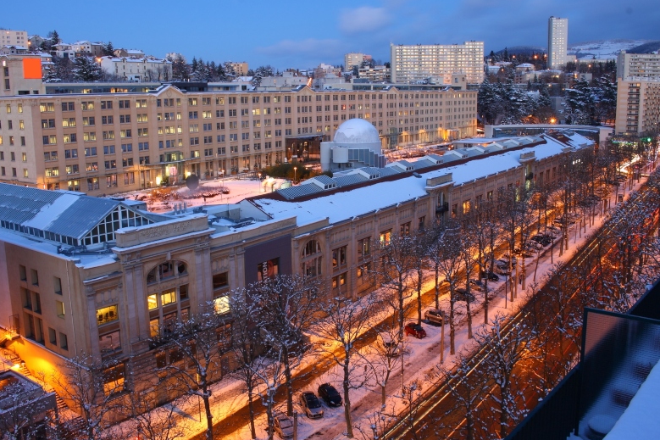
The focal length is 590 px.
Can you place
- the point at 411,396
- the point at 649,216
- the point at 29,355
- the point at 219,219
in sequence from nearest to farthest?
the point at 411,396 → the point at 29,355 → the point at 219,219 → the point at 649,216

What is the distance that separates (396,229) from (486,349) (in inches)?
675

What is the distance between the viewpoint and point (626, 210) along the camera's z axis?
236ft

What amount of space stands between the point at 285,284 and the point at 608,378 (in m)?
30.0

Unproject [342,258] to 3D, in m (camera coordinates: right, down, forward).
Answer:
(1.07, 3.30, 50.42)

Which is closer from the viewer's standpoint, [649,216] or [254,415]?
[254,415]

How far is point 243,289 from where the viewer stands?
39.5 m

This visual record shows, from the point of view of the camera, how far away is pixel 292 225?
44287 millimetres

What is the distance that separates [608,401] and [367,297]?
4026cm

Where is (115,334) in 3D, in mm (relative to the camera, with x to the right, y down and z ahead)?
(-12588, 6715, 34832)

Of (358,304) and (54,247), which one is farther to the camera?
(358,304)

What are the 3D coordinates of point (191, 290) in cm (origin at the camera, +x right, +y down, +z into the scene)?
(-894, 452, 3817)

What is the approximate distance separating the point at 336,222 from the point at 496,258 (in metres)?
24.4

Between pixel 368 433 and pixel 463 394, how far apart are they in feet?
22.2

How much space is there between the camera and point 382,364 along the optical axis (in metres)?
39.4

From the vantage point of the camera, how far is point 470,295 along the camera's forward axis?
155ft

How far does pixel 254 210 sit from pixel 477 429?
76.9 feet

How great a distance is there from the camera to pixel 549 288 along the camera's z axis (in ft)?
165

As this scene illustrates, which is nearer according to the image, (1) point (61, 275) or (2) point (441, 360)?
(1) point (61, 275)

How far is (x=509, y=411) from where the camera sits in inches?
1125

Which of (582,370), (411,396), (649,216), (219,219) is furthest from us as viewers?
(649,216)

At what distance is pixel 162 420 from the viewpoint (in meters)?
32.9

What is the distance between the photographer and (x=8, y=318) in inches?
1583
